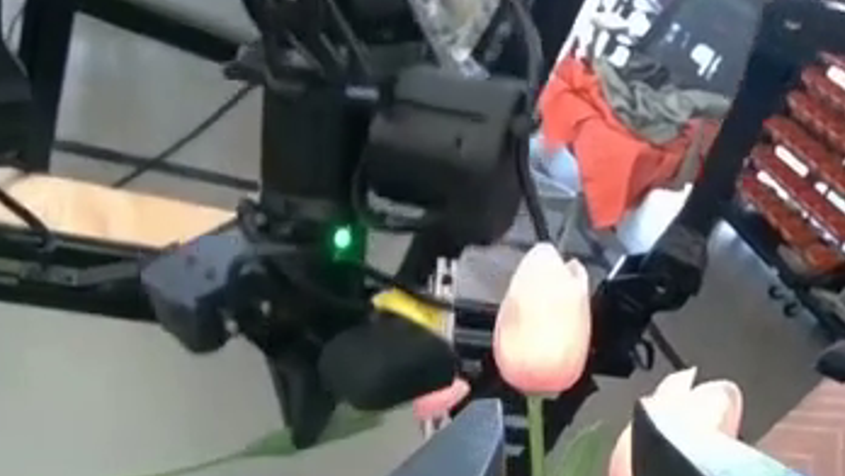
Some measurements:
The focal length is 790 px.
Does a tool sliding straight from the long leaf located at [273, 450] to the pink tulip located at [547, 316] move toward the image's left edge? No.
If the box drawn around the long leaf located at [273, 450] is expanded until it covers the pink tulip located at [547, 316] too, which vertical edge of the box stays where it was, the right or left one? Left.
